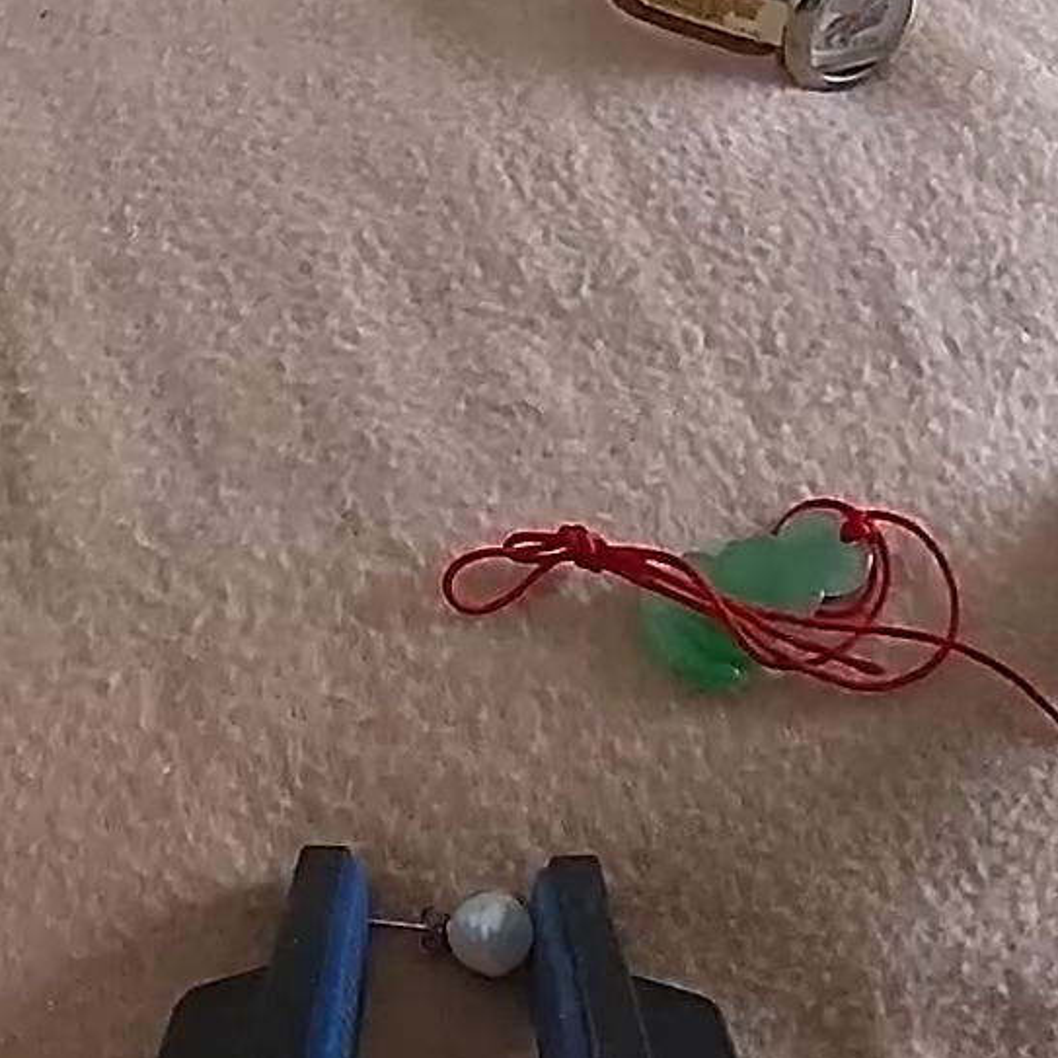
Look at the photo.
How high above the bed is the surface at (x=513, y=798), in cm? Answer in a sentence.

Relative to the bed, the height of the surface at (x=513, y=798) is 0.0 cm.

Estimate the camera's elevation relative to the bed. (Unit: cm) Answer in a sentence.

The camera is 12.5 cm above the bed.

